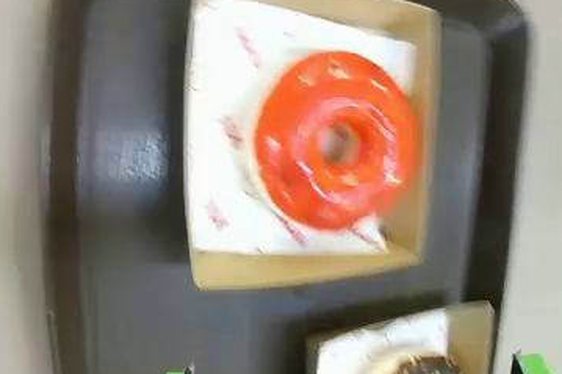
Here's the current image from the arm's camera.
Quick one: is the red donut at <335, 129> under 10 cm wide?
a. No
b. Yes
b
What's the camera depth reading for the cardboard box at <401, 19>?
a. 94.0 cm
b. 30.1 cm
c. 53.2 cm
b
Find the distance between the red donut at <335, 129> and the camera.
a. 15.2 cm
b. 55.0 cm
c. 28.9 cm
c
